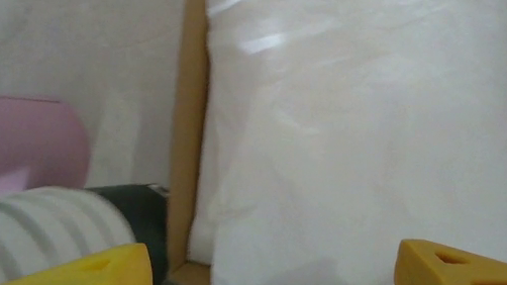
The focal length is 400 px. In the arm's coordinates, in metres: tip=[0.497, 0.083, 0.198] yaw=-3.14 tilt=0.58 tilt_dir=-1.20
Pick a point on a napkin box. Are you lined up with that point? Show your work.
Napkin box: at (190, 73)
Where the gripper would land: (324, 193)
Offset right in the image ≈ -0.080 m
Offset up in the image ≈ 0.072 m
Image right, in the arm's axes = (cos(yaw), sin(yaw)) = (cos(-3.14), sin(-3.14)) = (-1.000, -0.002)
Image up, in the arm's axes = (-sin(yaw), cos(yaw)) = (0.002, -1.000)
Move = offset right * image right + offset up * image up = -0.080 * (-1.000, -0.002) + 0.072 * (0.002, -1.000) = (0.080, -0.072) m
Target = tip + move = (0.497, 0.083) + (0.080, -0.072) = (0.577, 0.011) m
Length of the move = sqrt(0.080^2 + (-0.072)^2) = 0.108 m
Lined up (within 0.02 m)? 0.108 >= 0.02, so no
